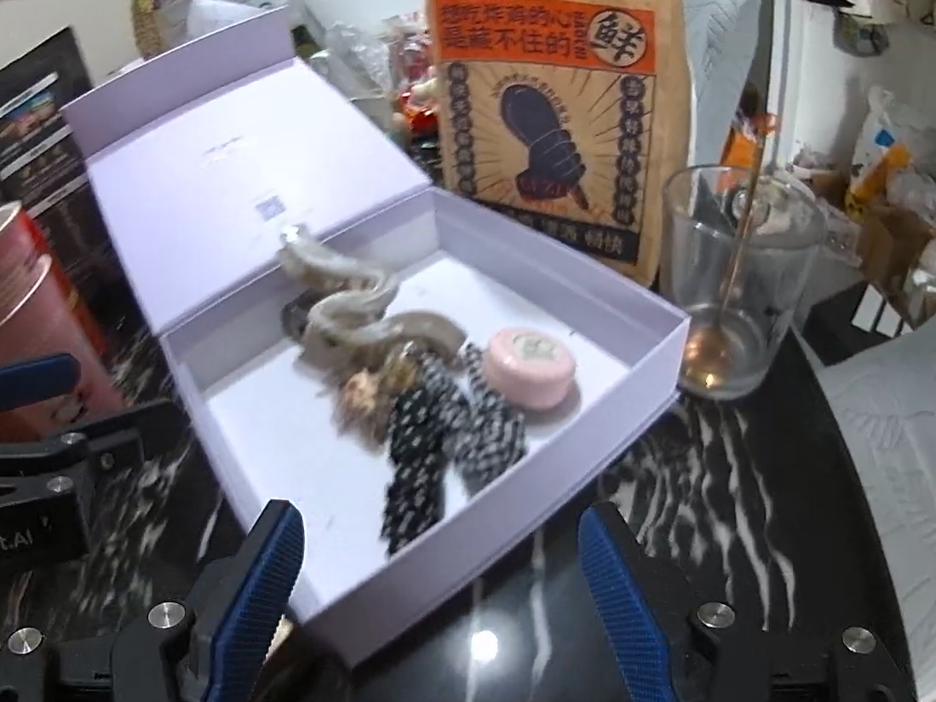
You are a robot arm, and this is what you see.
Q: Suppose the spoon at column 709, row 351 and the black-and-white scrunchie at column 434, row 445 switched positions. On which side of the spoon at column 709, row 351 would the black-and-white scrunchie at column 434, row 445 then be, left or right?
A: Right
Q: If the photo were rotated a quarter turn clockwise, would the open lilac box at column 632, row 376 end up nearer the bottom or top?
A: Bottom
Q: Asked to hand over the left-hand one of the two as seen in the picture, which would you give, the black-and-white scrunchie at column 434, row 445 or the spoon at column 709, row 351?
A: The black-and-white scrunchie
